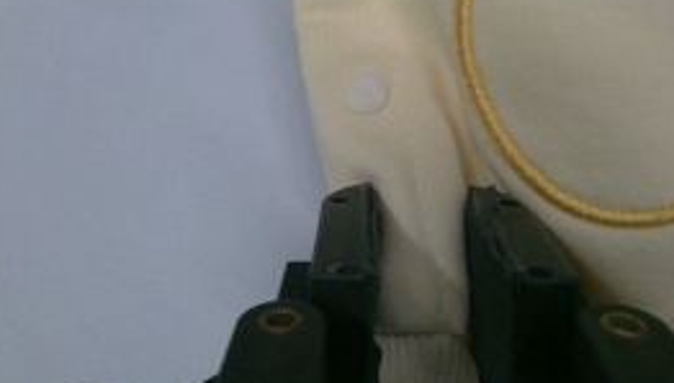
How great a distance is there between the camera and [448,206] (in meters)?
0.095

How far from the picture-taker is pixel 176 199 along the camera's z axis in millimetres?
128

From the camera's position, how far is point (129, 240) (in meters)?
0.126

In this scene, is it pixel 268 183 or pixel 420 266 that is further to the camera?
pixel 268 183

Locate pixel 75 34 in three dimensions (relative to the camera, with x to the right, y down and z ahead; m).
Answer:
(-0.066, -0.040, 0.145)

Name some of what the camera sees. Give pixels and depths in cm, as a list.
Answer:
- embroidered heart (623,101): 8.4 cm

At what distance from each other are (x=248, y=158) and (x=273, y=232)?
19mm

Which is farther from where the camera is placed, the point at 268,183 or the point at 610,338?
the point at 268,183

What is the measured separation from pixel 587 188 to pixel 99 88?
0.372ft

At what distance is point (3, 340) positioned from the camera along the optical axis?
121 millimetres

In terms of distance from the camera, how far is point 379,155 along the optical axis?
0.096 metres

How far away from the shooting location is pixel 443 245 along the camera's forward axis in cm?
9.3

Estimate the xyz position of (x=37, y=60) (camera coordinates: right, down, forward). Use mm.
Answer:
(-75, -33, 143)

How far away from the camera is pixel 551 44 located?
0.088 m

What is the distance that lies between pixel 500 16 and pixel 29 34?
0.119 m

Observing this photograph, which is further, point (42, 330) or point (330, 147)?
point (42, 330)

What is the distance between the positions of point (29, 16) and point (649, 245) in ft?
0.500

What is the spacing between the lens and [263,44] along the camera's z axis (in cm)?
13.9
